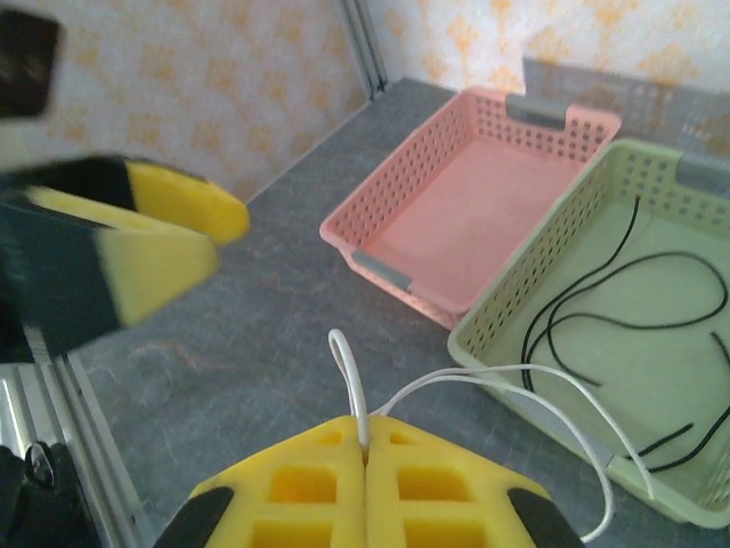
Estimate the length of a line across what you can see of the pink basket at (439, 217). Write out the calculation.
Physical size ≈ 29.4 cm
Edges: (378, 286), (543, 102)
Apparent size = √((543 − 378)² + (286 − 102)²) = 247 px
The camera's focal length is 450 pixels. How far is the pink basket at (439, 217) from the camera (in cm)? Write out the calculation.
Depth = focal length × physical size ÷ apparent size = 450 × 29.4 ÷ 247 = 53.6 cm
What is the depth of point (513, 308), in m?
0.440
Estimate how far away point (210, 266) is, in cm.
17.0
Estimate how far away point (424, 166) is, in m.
0.590
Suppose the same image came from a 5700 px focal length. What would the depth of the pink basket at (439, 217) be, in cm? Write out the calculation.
Depth = focal length × physical size ÷ apparent size = 5700 × 29.4 ÷ 247 = 678.5 cm
